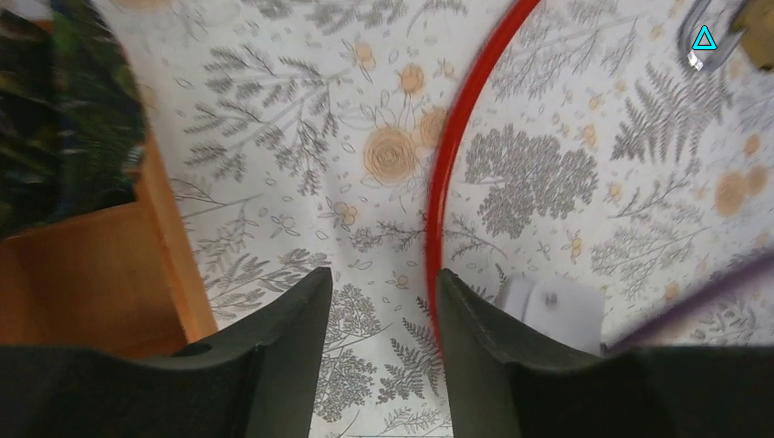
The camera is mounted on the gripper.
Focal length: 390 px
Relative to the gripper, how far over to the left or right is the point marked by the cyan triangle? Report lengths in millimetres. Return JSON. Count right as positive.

{"right_mm": 292}

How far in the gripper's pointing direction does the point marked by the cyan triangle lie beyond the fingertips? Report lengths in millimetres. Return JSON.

{"result_mm": 279}

